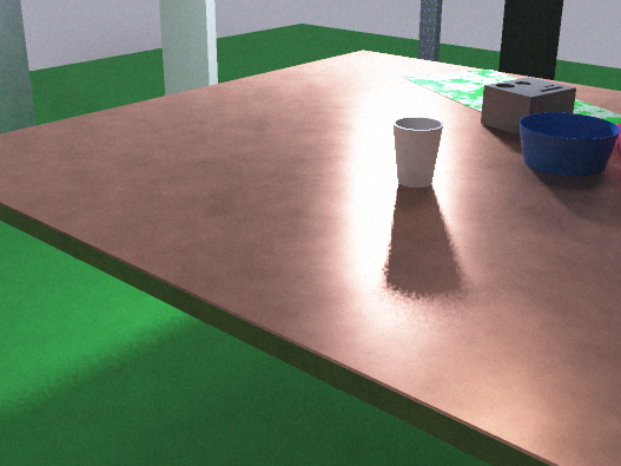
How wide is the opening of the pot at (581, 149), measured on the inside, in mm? 142 mm
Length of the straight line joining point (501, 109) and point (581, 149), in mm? 253 mm
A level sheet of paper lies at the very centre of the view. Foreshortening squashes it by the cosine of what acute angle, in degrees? 66°
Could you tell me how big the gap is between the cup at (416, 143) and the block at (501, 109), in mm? 268 mm
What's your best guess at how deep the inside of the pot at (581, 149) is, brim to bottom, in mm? 57 mm
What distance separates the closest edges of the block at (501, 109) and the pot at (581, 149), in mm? 58 mm
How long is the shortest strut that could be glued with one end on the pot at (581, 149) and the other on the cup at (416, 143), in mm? 149 mm
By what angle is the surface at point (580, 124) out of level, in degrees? 80°
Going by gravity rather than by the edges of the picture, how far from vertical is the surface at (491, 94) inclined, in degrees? 1°
